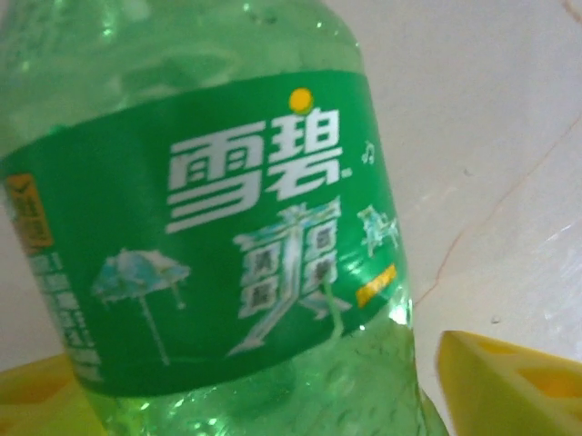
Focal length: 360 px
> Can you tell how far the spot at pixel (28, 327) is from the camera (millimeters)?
91 millimeters
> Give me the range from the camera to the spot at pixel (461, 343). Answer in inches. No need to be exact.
3 inches
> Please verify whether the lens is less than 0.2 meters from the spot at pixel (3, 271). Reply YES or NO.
YES
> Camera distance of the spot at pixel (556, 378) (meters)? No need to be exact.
0.07 meters
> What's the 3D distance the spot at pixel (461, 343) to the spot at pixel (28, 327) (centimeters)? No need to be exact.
11 centimeters
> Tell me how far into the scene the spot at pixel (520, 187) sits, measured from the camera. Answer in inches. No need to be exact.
4 inches
